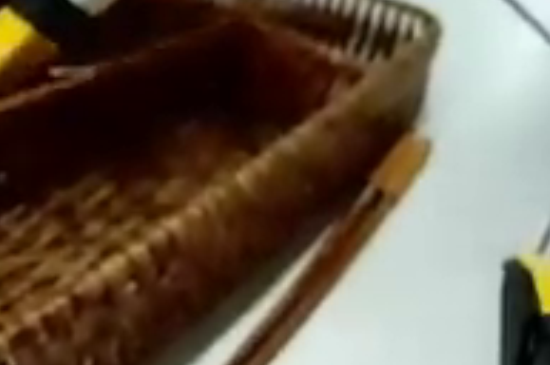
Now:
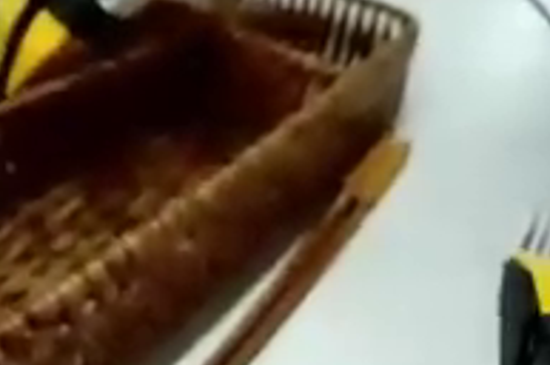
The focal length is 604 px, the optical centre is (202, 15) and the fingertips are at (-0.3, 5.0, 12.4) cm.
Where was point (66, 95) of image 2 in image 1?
[95, 83]
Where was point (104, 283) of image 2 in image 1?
[144, 265]
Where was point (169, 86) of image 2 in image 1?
[197, 78]
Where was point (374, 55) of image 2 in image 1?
[396, 53]
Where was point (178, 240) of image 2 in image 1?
[216, 225]
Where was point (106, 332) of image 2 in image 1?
[144, 315]
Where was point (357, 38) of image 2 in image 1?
[380, 36]
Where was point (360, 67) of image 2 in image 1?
[383, 64]
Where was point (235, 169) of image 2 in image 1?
[268, 158]
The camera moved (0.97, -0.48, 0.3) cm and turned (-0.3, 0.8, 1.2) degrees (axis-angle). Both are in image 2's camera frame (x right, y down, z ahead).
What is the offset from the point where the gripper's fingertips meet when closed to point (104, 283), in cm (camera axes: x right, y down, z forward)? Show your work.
Same point in image 1: (144, 265)
Lens distortion: too large to triangulate
Depth ≈ 14.0 cm
Right of the camera ≈ -2.5 cm
Down from the camera ≈ 6.8 cm
From the fingertips = (right, down, depth) - fingertips = (-2.5, 6.8, 14.0) - (-0.3, 5.0, 12.4) = (-2.2, 1.8, 1.6) cm
Between the fingers? no
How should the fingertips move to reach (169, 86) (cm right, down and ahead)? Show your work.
Same point in image 1: (197, 78)
Lens distortion: small
With the camera's turn undone = (197, 78) rotated by (0.3, -0.8, -1.2) degrees = (190, 75)
Disparity in x = 190 - 169 = 21 px
Pixels from centre = 190 - 202 = -12 px
Depth = (focal length · move right - pixels from centre · move ahead) / disparity = (604 · 0.97 - (-12) · 0.3) / 21 = (585.88 - (-3.6)) / 21 = 589.48 / 21 = 28.1 cm
Right of the camera = (x - centre x) · depth / focal length = (169 - 202) · 28.1 / 604 = -1.5 cm
Down from the camera = (y - centre y) · depth / focal length = (86 - 15) · 28.1 / 604 = 3.3 cm
From the fingertips = (right, down, depth) - fingertips = (-1.5, 3.3, 28.1) - (-0.3, 5.0, 12.4) = (-1.2, -1.7, 15.7) cm
Between the fingers? no
